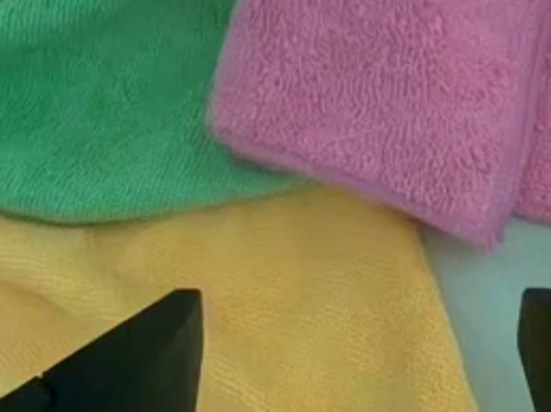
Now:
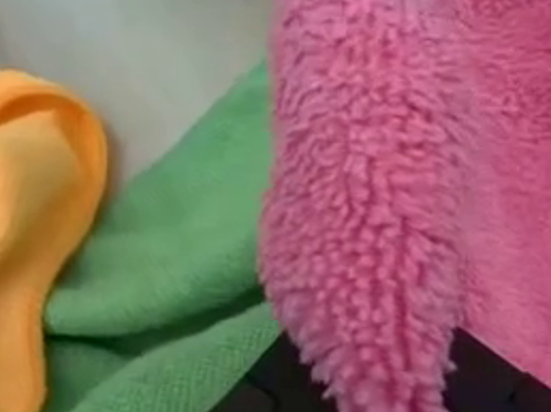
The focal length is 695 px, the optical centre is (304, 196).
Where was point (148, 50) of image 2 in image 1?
out of view
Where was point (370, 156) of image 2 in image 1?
out of view
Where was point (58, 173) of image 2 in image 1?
out of view
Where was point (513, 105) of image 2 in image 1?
out of view
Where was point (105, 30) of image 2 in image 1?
out of view
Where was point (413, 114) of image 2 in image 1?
out of view
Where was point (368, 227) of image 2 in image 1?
out of view
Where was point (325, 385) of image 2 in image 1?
on the gripper
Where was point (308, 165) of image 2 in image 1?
out of view
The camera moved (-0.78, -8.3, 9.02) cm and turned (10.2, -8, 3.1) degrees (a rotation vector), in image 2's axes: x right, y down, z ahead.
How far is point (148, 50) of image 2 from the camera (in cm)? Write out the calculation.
Match in image 1: out of view, so can't triangulate
Estimated depth: about 28.5 cm
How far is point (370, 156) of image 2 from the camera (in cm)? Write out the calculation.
Match in image 1: out of view, so can't triangulate
Estimated depth: about 9.6 cm
